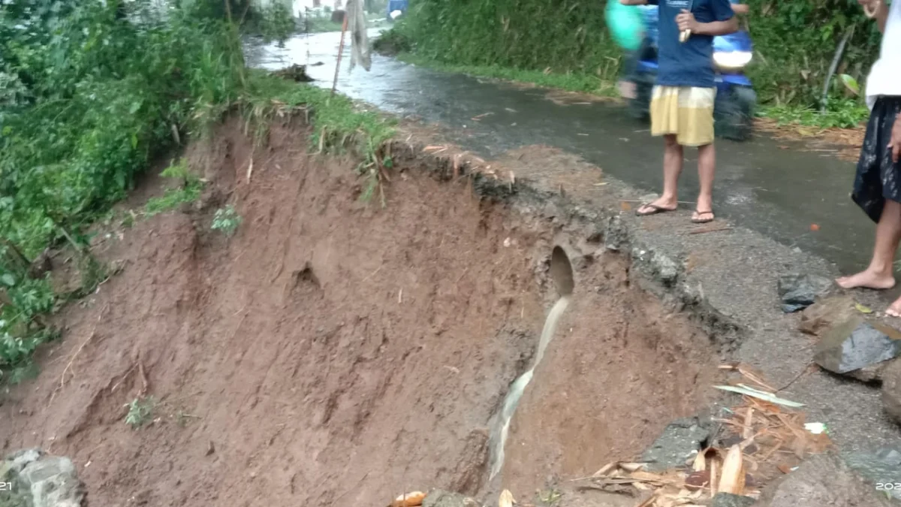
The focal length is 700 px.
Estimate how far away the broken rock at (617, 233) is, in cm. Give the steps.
Edges: (619, 214), (614, 251)
Real size ≈ 22.1 cm
Size in the image = √((619 - 614)² + (251 - 214)²) = 37 px
Distance = focal length · real size / size in the image = 700 · 22.1 / 37 = 418.1 cm
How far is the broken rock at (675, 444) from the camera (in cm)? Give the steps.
Edges: (698, 418), (650, 470)
Real size ≈ 28.7 cm
Size in the image = √((698 - 650)² + (470 - 418)²) = 71 px
Distance = focal length · real size / size in the image = 700 · 28.7 / 71 = 283.0 cm
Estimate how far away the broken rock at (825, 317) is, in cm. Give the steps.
Edges: (798, 328), (853, 298)
Real size ≈ 28.0 cm
Size in the image = √((853 - 798)² + (328 - 298)²) = 63 px
Distance = focal length · real size / size in the image = 700 · 28.0 / 63 = 311.1 cm
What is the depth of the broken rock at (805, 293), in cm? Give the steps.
Edges: (777, 288), (832, 288)
Real size ≈ 26.5 cm
Size in the image = 832 - 777 = 55 px
Distance = focal length · real size / size in the image = 700 · 26.5 / 55 = 337.3 cm
